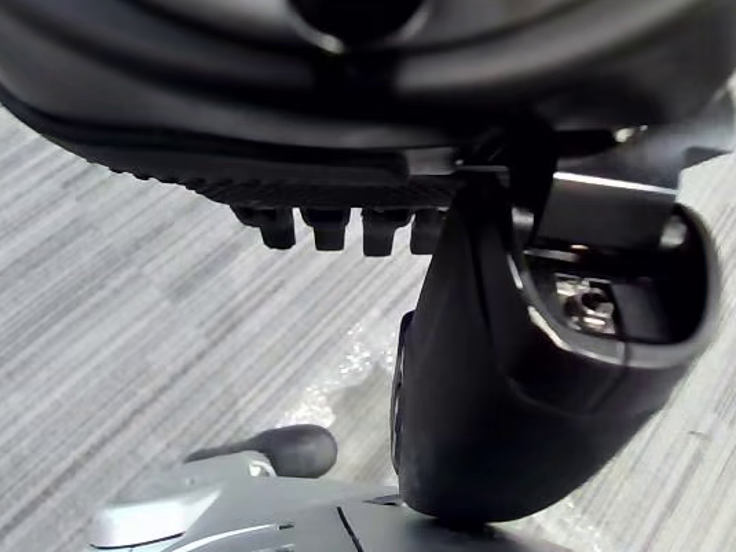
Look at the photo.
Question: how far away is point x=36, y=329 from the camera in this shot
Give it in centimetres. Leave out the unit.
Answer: 52.2

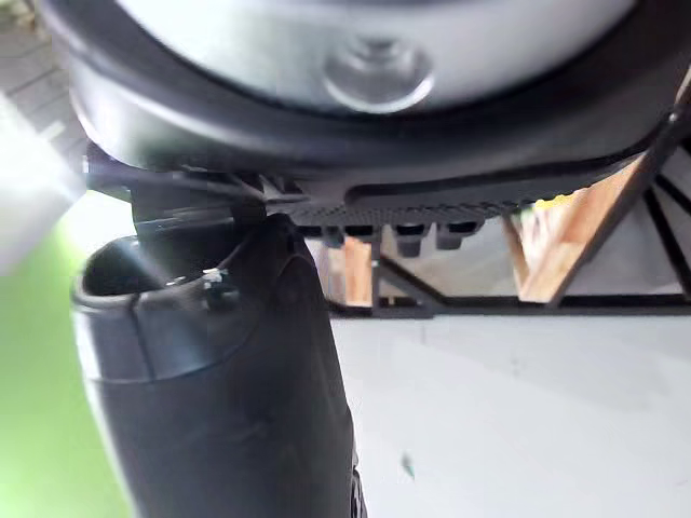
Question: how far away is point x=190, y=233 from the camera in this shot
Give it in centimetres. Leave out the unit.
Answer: 6.1

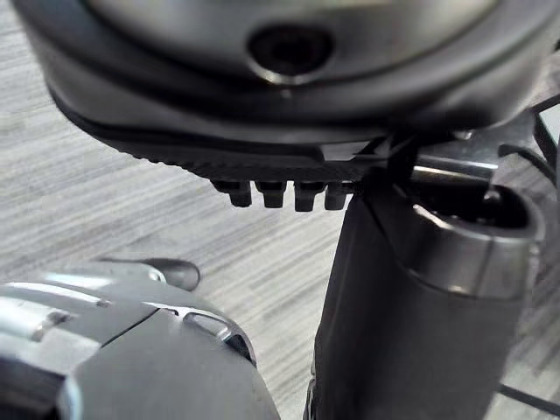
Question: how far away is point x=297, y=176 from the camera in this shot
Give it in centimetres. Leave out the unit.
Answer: 8.0

